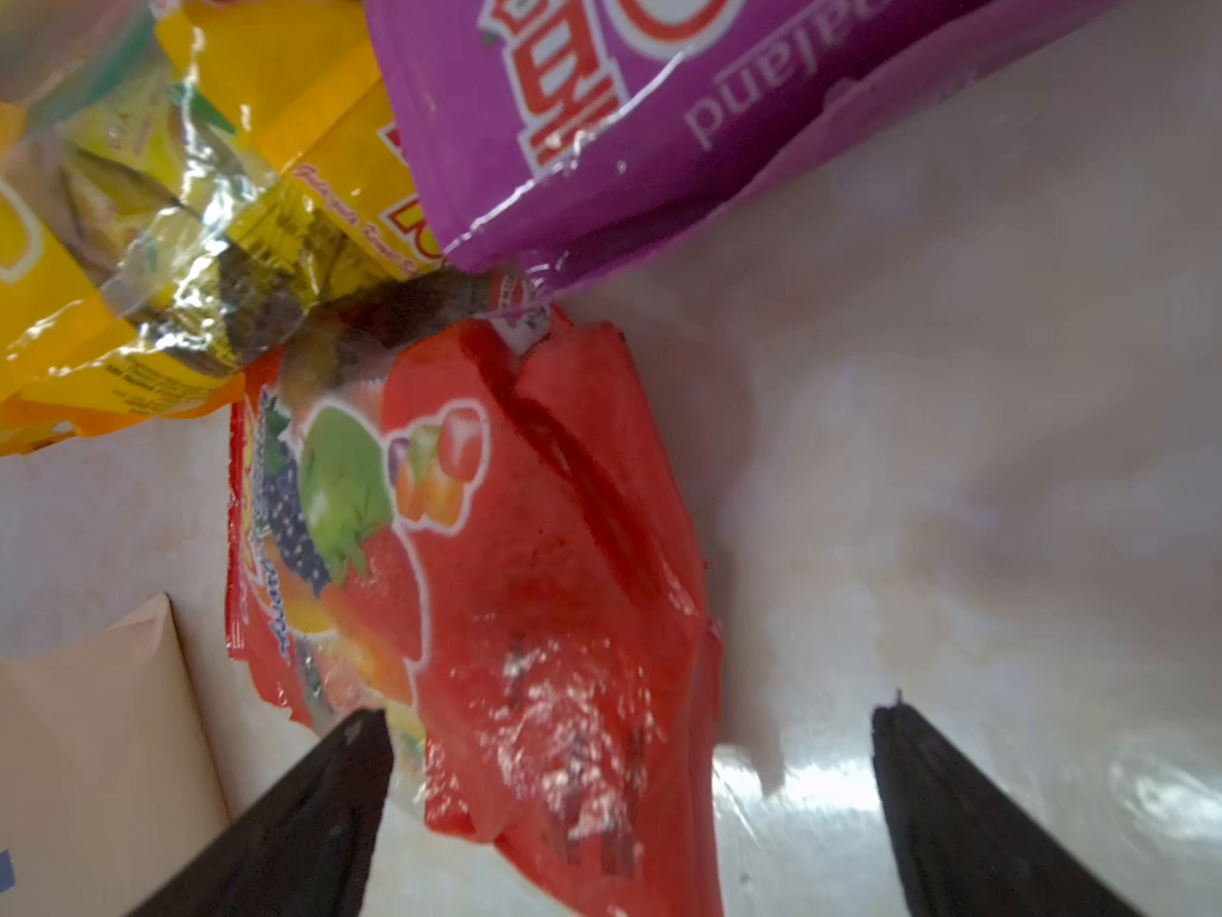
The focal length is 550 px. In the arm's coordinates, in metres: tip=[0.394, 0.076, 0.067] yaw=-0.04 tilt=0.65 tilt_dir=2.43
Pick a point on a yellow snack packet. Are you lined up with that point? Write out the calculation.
Yellow snack packet: pixel (144, 124)
Spot straight below the gripper: (659, 697)
Error right in the picture: about -0.097 m
Error up in the picture: about 0.106 m
Picture right, in the arm's axes = (cos(yaw), sin(yaw)) = (cos(-0.04), sin(-0.04)) = (0.999, -0.040)
Picture up, in the arm's axes = (-sin(yaw), cos(yaw)) = (0.040, 0.999)
Move = error right * picture right + error up * picture up = -0.097 * (0.999, -0.040) + 0.106 * (0.040, 0.999) = (-0.093, 0.110) m
New position = tip + move = (0.394, 0.076) + (-0.093, 0.110) = (0.301, 0.186) m
Length of the move = sqrt((-0.093)^2 + 0.110^2) = 0.144 m
Lined up (within 0.02 m)? 0.144 >= 0.02, so no
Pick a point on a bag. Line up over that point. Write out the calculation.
Bag: pixel (469, 560)
Spot straight below the gripper: (659, 697)
Error right in the picture: about -0.038 m
Error up in the picture: about 0.023 m
Picture right, in the arm's axes = (cos(yaw), sin(yaw)) = (cos(-0.04), sin(-0.04)) = (0.999, -0.040)
Picture up, in the arm's axes = (-sin(yaw), cos(yaw)) = (0.040, 0.999)
Move = error right * picture right + error up * picture up = -0.038 * (0.999, -0.040) + 0.023 * (0.040, 0.999) = (-0.037, 0.024) m
New position = tip + move = (0.394, 0.076) + (-0.037, 0.024) = (0.357, 0.100) m
Length of the move = sqrt((-0.037)^2 + 0.024^2) = 0.044 m
Lined up already (within 0.02 m)? 0.044 >= 0.02, so no
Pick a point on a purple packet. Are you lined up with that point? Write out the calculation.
Purple packet: pixel (623, 76)
Spot straight below the gripper: (659, 697)
Error right in the picture: about 0.007 m (measured parallel to the ground, though from here the point appears left of the landing spot)
Error up in the picture: about 0.095 m
Picture right, in the arm's axes = (cos(yaw), sin(yaw)) = (cos(-0.04), sin(-0.04)) = (0.999, -0.040)
Picture up, in the arm's axes = (-sin(yaw), cos(yaw)) = (0.040, 0.999)
Move = error right * picture right + error up * picture up = 0.007 * (0.999, -0.040) + 0.095 * (0.040, 0.999) = (0.011, 0.095) m
New position = tip + move = (0.394, 0.076) + (0.011, 0.095) = (0.405, 0.171) m
Length of the move = sqrt(0.011^2 + 0.095^2) = 0.096 m
Lined up (within 0.02 m)? 0.096 >= 0.02, so no
